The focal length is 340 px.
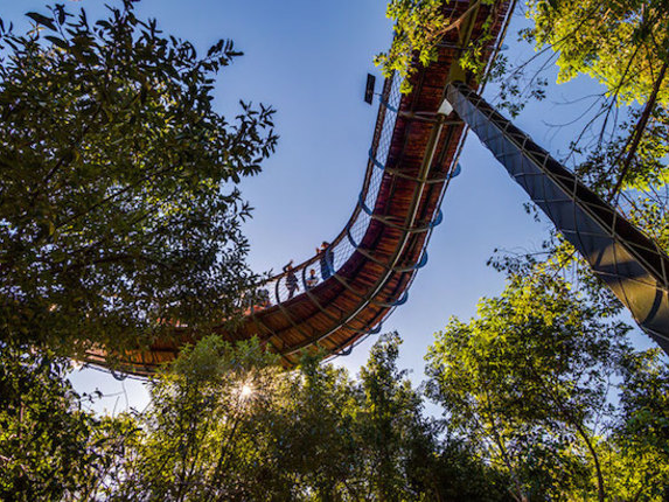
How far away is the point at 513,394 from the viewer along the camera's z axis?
30.7ft

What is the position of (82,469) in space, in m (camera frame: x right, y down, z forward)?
(-3.23, 2.80, 4.18)

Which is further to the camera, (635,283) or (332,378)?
(332,378)

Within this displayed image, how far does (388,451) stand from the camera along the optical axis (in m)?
8.06

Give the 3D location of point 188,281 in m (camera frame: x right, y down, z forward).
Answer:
(-2.17, 0.46, 4.91)

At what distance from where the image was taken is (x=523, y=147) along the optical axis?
20.3ft

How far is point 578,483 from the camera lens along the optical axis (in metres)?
9.21

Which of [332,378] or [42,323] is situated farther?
[332,378]

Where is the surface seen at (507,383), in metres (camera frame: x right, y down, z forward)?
(4.72, 3.65, 9.58)

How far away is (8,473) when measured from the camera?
3814mm

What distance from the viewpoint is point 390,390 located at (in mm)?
9460

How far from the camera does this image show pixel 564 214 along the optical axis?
5.08 metres

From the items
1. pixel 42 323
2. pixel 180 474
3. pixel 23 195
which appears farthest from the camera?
pixel 180 474

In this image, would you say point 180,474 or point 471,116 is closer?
point 180,474

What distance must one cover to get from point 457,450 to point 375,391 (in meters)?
2.49

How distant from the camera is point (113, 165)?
4.10 metres

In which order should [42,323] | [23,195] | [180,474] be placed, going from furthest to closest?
[180,474]
[42,323]
[23,195]

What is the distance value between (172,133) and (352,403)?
890cm

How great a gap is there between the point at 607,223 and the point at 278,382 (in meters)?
7.37

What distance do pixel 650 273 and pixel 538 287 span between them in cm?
433

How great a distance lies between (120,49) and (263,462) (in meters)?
7.02

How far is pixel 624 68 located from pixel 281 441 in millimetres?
9460

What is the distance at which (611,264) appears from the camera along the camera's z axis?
13.9ft
